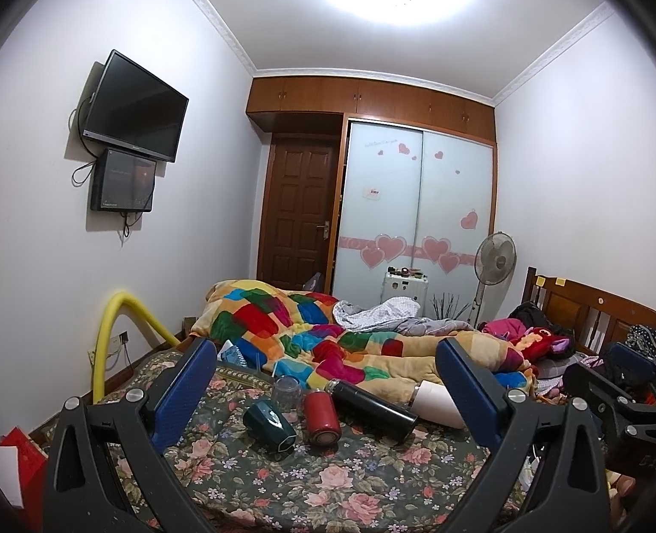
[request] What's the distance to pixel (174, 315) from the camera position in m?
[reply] 1.645 m.
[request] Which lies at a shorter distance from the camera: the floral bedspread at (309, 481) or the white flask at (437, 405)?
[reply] It looks like the floral bedspread is nearer.
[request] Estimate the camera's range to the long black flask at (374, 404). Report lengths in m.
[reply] About 0.462 m from the camera.
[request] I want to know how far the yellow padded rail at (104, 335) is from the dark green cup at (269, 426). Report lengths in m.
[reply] About 1.113 m apart.
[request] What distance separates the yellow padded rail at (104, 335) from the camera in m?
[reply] It's roughly 0.898 m from the lens.
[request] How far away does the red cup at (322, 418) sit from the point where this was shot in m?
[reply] Roughly 0.418 m from the viewpoint.
